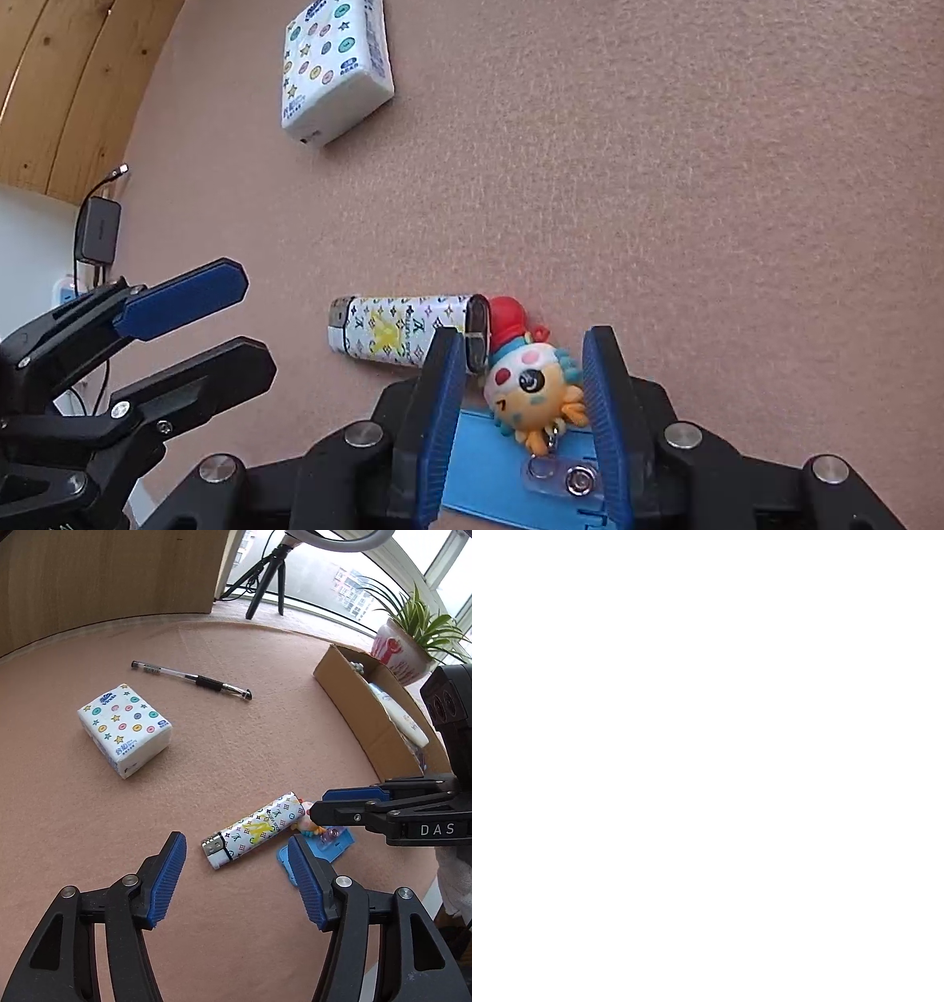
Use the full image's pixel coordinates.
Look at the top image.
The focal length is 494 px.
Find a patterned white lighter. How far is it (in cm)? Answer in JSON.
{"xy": [404, 328], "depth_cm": 14.6}
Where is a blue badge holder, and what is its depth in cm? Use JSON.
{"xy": [521, 499], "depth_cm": 13.3}
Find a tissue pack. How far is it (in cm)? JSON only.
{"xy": [336, 61], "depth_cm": 19.0}
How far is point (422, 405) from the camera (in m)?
0.090
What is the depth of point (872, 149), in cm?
11.3
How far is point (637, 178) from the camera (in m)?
0.146
